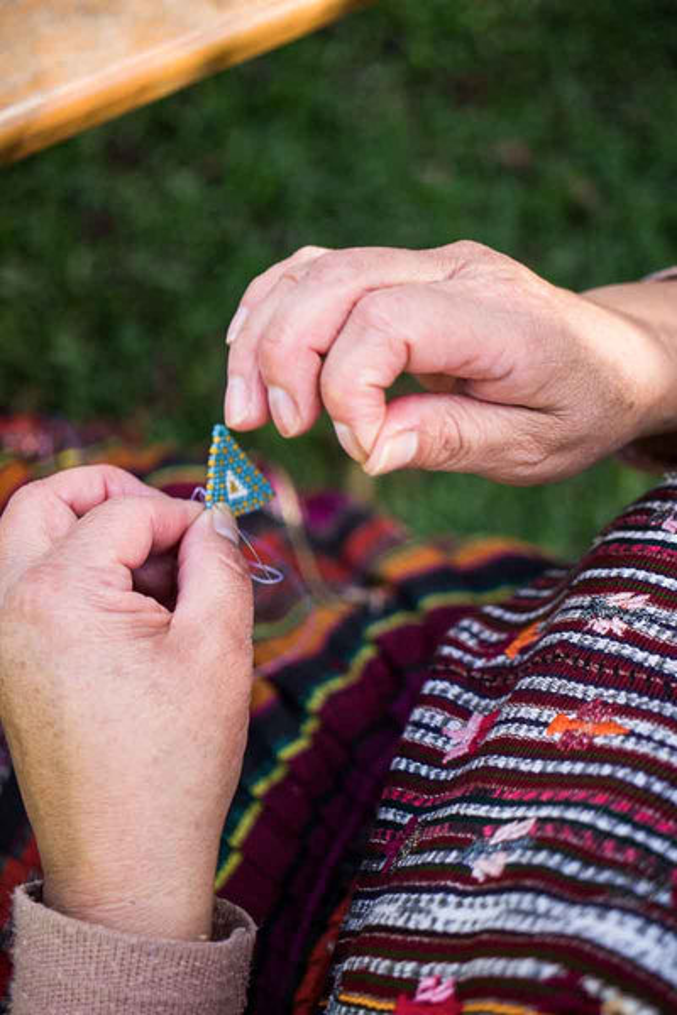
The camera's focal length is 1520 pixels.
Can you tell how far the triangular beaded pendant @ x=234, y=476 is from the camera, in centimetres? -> 45.3 cm
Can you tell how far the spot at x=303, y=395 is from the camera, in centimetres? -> 40.2 cm
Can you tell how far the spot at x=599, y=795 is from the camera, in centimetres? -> 38.5 cm
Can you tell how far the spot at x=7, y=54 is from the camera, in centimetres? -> 45.2 cm
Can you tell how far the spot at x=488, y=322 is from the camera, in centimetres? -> 40.1 cm
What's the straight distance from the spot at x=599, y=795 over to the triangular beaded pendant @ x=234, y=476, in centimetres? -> 14.5 cm
